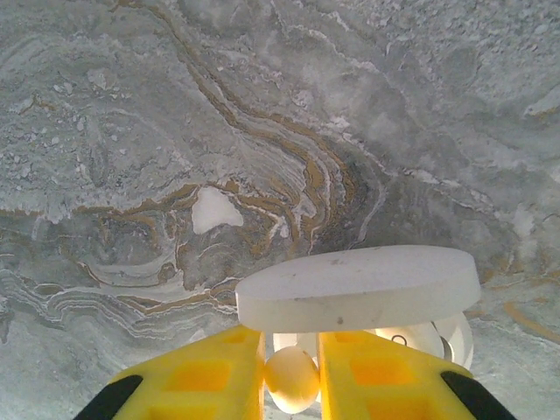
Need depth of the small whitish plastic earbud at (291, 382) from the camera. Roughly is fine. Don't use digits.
Eighty-five millimetres
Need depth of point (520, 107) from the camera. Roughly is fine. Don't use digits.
One hundred three millimetres
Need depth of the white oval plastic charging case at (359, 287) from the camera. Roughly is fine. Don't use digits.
Seventy-one millimetres
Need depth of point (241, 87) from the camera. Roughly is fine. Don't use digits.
One hundred twenty-six millimetres
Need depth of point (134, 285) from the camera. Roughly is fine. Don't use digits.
One hundred forty-six millimetres
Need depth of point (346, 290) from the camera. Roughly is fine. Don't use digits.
Seventy millimetres
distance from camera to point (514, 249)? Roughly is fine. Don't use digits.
One hundred seven millimetres
